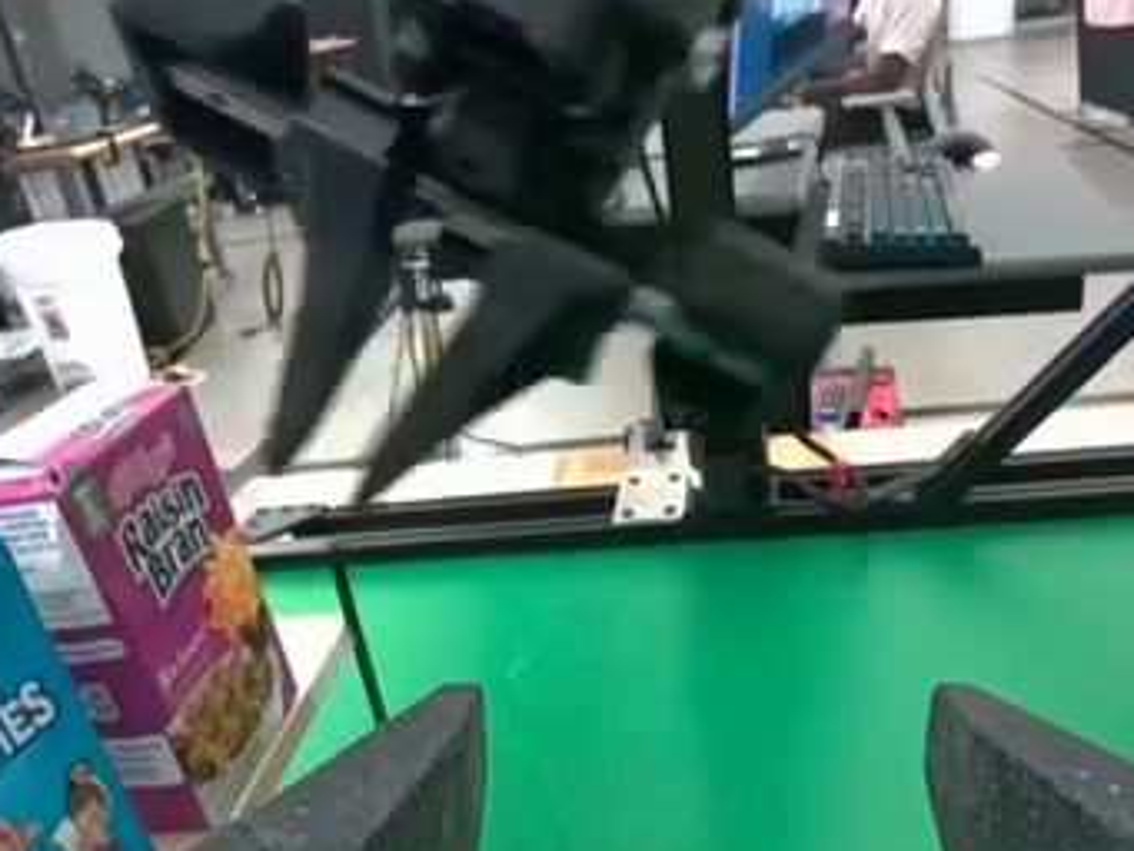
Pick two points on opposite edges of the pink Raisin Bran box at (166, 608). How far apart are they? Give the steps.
Actual size: about 12.6 cm
Opposite edges: (33, 417), (265, 750)
Apparent size = sqrt((265 - 33)^2 + (750 - 417)^2) = 406 px
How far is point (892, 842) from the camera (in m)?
0.49
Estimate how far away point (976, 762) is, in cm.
9.4
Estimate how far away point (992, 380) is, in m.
2.75
